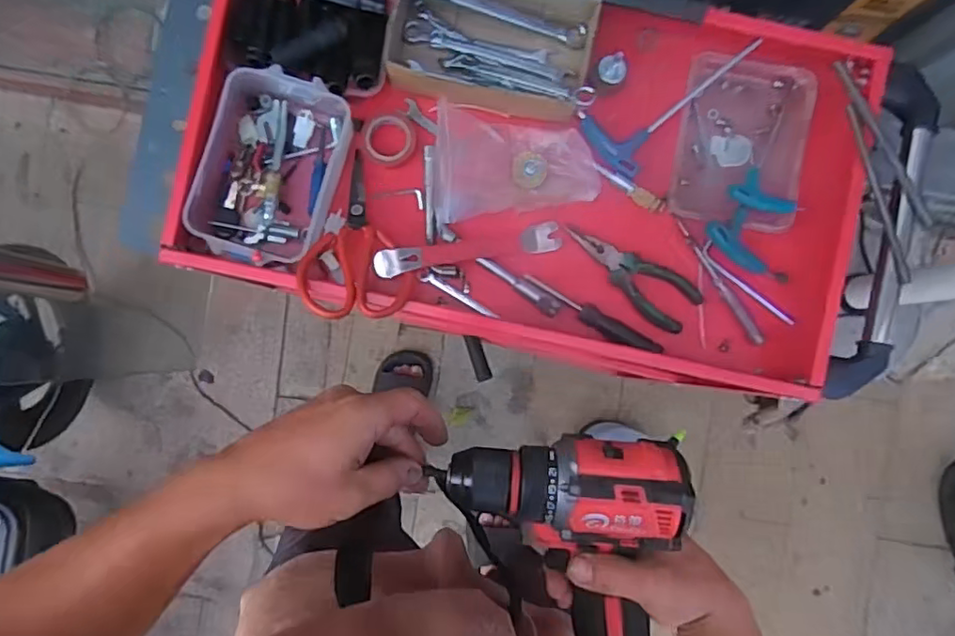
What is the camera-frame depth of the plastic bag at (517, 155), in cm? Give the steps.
Edge pixels: (434, 175), (600, 174)
True size across the view ≈ 16.9 cm
Apparent size = √((600 - 434)² + (175 - 174)²) = 166 px
Focal length ≈ 600 px
Distance = focal length × true size / apparent size = 600 × 16.9 / 166 = 61.1 cm
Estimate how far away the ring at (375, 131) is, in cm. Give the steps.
Edge pixels: (361, 140), (416, 140)
True size across the view ≈ 5.7 cm
Apparent size = 416 - 361 = 55 px
Distance = focal length × true size / apparent size = 600 × 5.7 / 55 = 62.2 cm
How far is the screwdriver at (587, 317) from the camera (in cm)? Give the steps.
Edge pixels: (523, 276), (662, 353)
True size across the view ≈ 16.5 cm
Apparent size = √((662 - 523)² + (353 - 276)²) = 159 px
Distance = focal length × true size / apparent size = 600 × 16.5 / 159 = 62.3 cm
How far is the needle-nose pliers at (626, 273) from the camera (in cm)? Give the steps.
Edge pixels: (567, 227), (702, 302)
True size across the view ≈ 16.1 cm
Apparent size = √((702 - 567)² + (302 - 227)²) = 154 px
Distance = focal length × true size / apparent size = 600 × 16.1 / 154 = 62.7 cm
